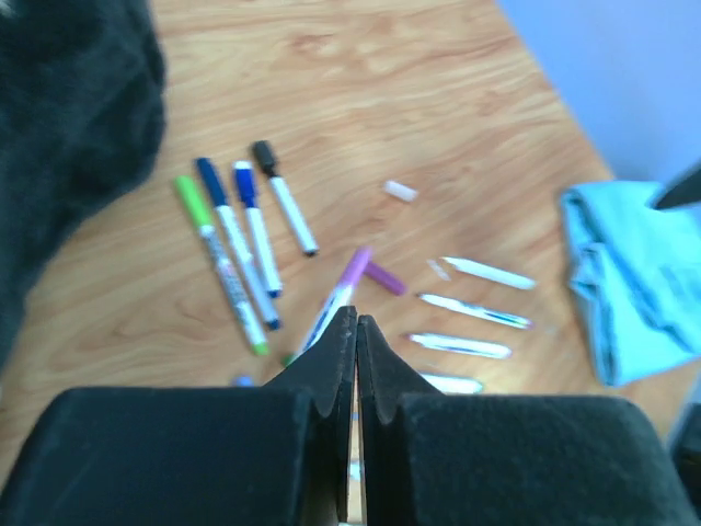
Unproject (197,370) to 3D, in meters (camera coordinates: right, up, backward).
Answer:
(-0.105, -0.069, -0.281)

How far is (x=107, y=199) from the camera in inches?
9.14

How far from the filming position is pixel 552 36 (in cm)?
63.6

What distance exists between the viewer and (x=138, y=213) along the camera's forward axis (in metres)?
0.298

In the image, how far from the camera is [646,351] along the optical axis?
1.513ft

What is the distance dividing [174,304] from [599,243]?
0.465m

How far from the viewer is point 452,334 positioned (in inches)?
15.10

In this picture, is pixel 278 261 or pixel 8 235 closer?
pixel 8 235

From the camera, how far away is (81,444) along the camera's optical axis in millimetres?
32

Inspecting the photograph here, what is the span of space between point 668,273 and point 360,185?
16.10 inches

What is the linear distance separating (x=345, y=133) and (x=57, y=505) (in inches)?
15.95

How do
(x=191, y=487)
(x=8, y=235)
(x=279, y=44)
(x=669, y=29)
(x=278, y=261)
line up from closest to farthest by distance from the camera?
(x=191, y=487), (x=8, y=235), (x=278, y=261), (x=279, y=44), (x=669, y=29)

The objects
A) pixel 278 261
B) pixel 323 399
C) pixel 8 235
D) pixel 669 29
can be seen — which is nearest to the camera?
pixel 323 399

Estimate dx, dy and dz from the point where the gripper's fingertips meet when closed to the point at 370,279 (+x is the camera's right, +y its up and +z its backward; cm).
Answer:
(1.2, 0.7, -21.6)

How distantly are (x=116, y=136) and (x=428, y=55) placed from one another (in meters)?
0.400

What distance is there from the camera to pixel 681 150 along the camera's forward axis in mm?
594

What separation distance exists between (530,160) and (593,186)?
0.271ft

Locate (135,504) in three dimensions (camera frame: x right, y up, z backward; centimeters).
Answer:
(-1.5, -1.6, -2.9)

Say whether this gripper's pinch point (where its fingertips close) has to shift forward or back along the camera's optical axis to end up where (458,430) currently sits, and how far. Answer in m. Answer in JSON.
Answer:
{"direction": "back", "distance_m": 0.117}

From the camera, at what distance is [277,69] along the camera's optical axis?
15.63 inches

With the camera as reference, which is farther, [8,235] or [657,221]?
[657,221]

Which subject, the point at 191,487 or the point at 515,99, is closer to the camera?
the point at 191,487

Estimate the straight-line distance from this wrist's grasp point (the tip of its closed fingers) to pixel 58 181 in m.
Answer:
0.163

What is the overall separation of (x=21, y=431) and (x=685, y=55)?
2.529ft

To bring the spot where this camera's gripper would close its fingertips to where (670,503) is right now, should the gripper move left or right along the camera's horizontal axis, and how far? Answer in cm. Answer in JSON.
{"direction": "right", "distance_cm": 2.3}

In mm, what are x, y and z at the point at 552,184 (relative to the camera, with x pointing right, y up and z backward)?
(245, 103, -534)

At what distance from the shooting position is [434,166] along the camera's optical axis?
0.448 metres
